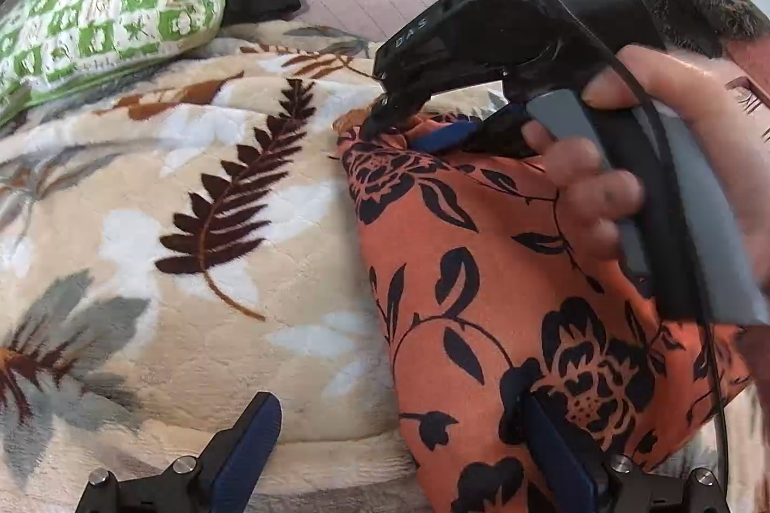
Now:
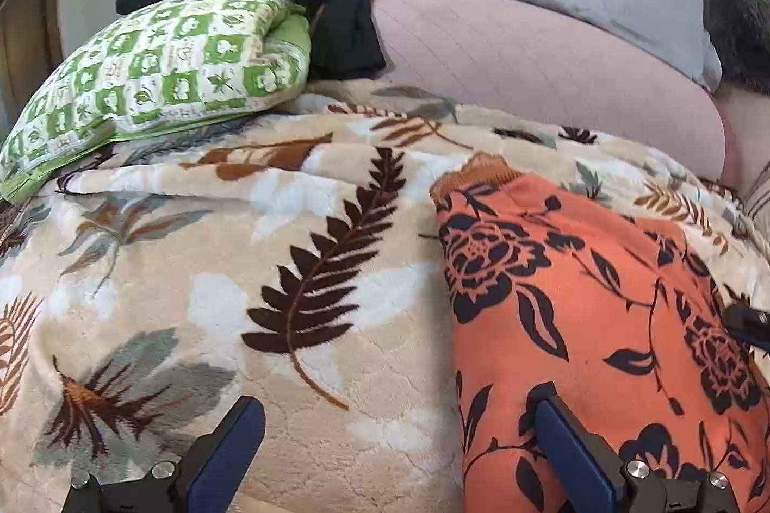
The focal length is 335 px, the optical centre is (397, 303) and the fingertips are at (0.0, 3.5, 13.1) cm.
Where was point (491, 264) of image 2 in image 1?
[394, 169]
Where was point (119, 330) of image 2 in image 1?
[36, 282]
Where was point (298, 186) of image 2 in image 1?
[208, 118]
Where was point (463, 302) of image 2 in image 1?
[368, 206]
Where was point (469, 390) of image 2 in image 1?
[384, 280]
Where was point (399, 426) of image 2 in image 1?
[320, 332]
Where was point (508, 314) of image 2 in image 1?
[412, 201]
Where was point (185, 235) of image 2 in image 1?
[97, 179]
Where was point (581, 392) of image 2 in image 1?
[494, 264]
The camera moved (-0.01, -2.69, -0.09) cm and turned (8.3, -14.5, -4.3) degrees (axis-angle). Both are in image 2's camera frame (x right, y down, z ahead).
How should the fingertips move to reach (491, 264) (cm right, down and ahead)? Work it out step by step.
Same point in image 1: (394, 169)
Lens distortion: too large to triangulate
Depth ~ 16.9 cm
Right of the camera ~ 4.9 cm
Down from the camera ~ -2.0 cm
Offset = (right, down, depth) - fingertips = (4.9, -2.0, 16.9) - (0.0, 3.5, 13.1) = (4.9, -5.5, 3.8) cm
Is that point where the fingertips would close? no
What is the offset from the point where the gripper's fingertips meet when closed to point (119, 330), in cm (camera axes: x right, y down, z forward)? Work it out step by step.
Same point in image 1: (36, 282)
Lens distortion: too large to triangulate
Depth ~ 17.4 cm
Right of the camera ~ -19.5 cm
Down from the camera ~ 1.9 cm
Offset = (right, down, depth) - fingertips = (-19.5, 1.9, 17.4) - (0.0, 3.5, 13.1) = (-19.5, -1.6, 4.3) cm
Is that point where the fingertips would close? no
